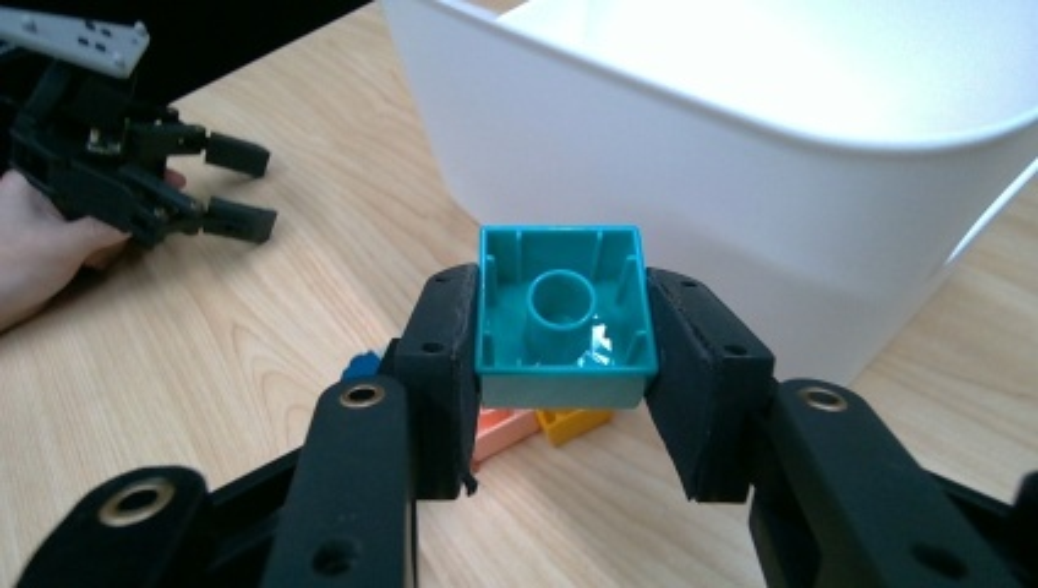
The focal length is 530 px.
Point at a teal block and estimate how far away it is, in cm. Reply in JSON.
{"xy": [534, 344], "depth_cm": 9.7}
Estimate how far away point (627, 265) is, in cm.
10.2
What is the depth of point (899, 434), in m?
0.21
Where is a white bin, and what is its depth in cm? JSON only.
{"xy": [801, 133], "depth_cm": 11.0}
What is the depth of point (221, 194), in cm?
39.4
